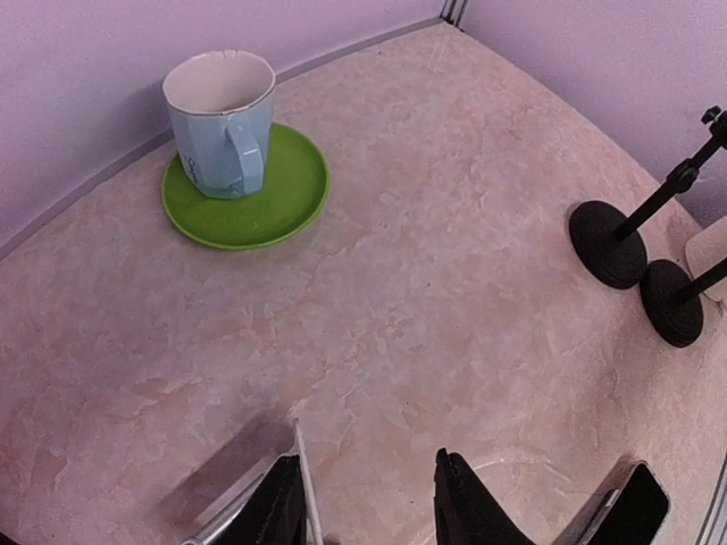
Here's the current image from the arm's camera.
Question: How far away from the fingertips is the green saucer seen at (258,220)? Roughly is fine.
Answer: 27 cm.

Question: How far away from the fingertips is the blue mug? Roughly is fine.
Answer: 30 cm.

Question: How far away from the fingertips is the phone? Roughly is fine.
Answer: 32 cm.

